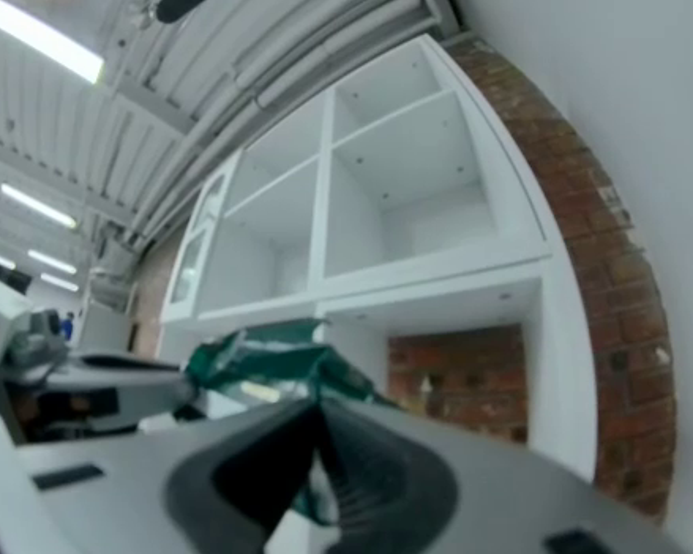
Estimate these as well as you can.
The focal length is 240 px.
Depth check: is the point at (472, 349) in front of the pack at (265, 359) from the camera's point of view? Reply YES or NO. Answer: NO
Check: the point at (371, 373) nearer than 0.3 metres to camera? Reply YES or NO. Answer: NO
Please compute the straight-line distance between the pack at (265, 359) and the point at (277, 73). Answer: 1.724 metres
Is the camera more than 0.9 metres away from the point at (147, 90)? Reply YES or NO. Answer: YES
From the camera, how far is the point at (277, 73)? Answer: 1.182 metres
